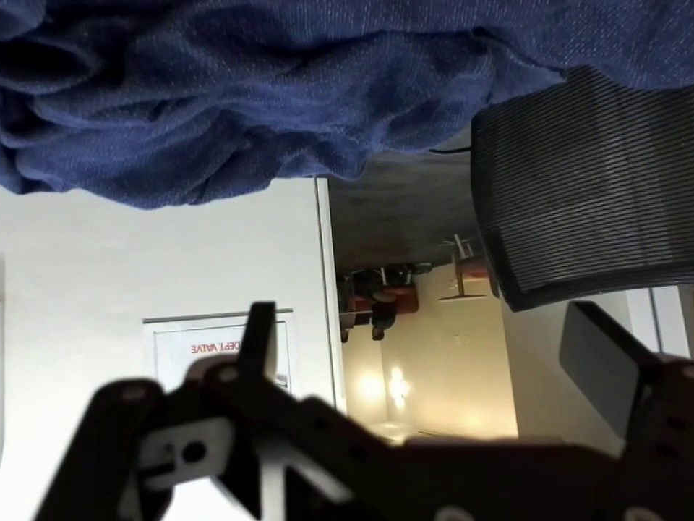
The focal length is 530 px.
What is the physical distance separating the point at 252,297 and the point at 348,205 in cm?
159.8

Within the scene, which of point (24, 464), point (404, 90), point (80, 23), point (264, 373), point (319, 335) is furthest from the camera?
point (319, 335)

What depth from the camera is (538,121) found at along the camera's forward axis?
93.7 cm

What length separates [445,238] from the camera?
18.489ft

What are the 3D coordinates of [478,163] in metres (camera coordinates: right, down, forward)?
(0.257, -0.189, 1.057)

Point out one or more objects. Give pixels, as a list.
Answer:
- mesh chair (617, 195)

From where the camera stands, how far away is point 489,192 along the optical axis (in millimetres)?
1041

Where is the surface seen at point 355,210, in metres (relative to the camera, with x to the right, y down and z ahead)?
(0.065, -0.410, 4.401)

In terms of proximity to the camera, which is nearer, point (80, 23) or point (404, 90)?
point (80, 23)

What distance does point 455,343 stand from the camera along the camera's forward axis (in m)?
5.498

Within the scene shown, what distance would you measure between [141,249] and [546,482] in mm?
2802

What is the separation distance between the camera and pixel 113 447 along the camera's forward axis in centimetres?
9.0

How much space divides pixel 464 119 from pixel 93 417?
0.412m

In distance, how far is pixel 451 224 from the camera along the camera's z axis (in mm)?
5167

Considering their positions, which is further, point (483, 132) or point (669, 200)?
point (483, 132)

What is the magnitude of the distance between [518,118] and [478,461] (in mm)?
966

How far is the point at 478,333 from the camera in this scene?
5.264 metres

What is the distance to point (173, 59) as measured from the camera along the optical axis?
318 mm
